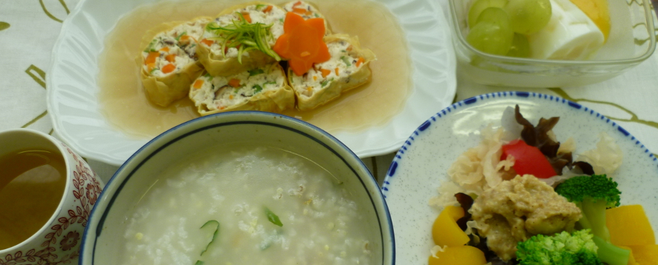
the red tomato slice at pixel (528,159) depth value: 22.8cm
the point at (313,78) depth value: 28.1cm
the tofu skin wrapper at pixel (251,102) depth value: 27.0cm
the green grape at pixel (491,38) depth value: 26.0cm
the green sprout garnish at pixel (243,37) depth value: 27.3cm
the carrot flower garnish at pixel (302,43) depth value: 27.4cm
